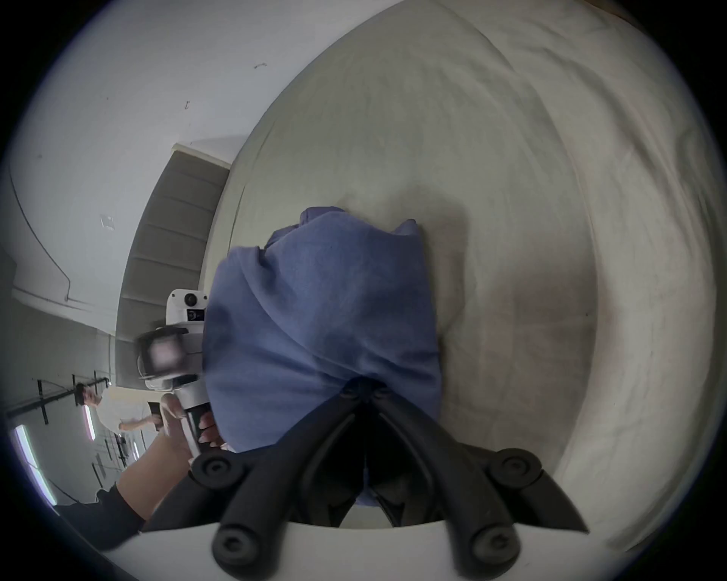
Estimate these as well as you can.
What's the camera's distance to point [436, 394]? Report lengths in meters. Roughly 0.09 meters
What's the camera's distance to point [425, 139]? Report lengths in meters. Roughly 0.11 meters
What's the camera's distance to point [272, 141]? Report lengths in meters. Roughly 0.35 meters
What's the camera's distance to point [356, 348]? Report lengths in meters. Roughly 0.10 meters
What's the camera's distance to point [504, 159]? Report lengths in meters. Roughly 0.08 meters
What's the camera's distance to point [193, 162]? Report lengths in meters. Roughly 0.75 meters
